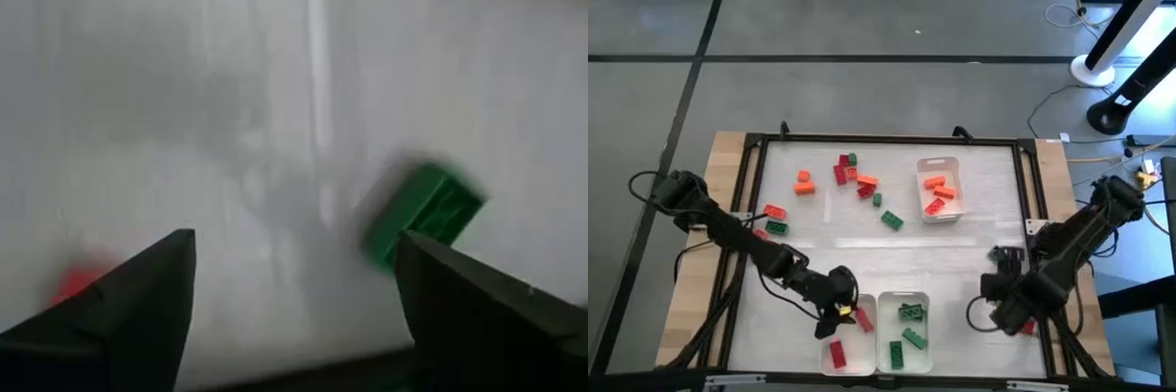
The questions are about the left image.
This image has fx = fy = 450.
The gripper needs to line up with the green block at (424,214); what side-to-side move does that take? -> right: 0.08 metres
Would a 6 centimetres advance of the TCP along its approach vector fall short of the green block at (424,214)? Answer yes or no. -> yes
